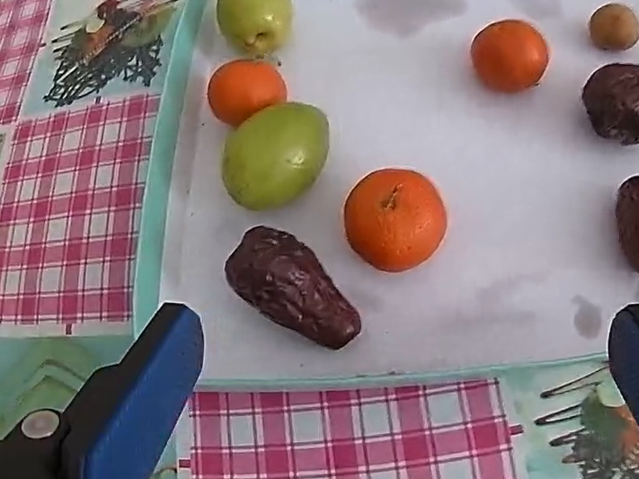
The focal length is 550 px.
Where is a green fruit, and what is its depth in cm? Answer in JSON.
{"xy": [271, 160], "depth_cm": 20.7}
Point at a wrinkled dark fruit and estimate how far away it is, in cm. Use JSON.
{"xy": [271, 270], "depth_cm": 18.6}
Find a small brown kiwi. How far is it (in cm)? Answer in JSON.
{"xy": [616, 30], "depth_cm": 25.1}
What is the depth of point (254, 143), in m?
0.209
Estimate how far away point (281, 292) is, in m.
0.184
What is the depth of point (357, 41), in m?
0.276
